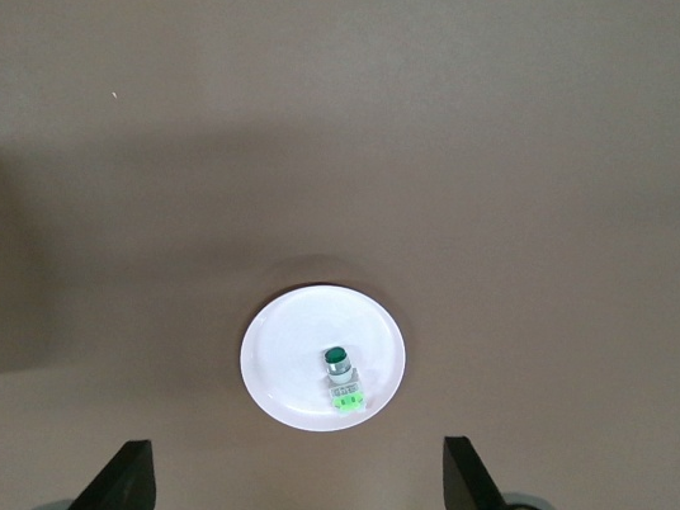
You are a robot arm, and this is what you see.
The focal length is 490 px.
Query: Determine whether the point at (482,93) is positioned farther from the camera than the point at (609,486). Return a boolean.
Result: False
Query: Where along the depth axis is the point at (277,215), counting from the camera?
Result: 51.4 cm
Query: What depth does the camera see the point at (495,173) at?
Result: 51.4 cm
Query: Estimate depth: the point at (190,410).
Result: 58.0 cm
Query: Estimate how far from the lens the point at (529,209) is.
Result: 52.8 cm
